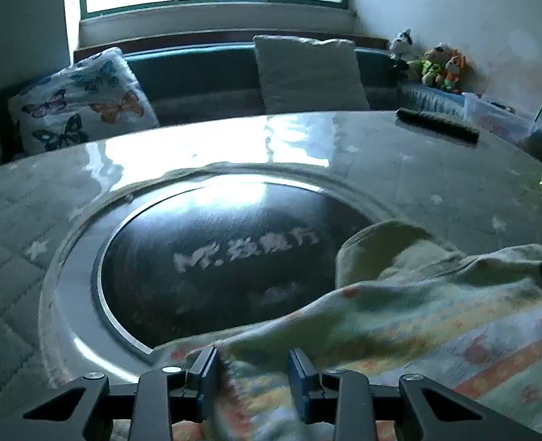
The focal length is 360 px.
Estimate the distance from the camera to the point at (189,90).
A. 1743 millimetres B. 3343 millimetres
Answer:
A
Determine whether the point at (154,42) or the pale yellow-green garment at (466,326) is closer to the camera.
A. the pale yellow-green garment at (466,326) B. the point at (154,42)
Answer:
A
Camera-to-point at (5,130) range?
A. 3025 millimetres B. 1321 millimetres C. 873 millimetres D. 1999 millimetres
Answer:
B
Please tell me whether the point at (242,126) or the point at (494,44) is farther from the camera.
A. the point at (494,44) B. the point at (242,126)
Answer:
A
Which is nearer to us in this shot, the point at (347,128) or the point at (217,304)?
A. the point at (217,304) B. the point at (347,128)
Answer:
A
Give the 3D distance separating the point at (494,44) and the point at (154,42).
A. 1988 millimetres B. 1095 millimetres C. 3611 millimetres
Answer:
A
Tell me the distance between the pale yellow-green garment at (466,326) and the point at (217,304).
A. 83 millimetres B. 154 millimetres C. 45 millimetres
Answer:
B
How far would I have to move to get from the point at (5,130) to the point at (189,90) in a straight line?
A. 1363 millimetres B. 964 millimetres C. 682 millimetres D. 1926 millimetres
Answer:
B
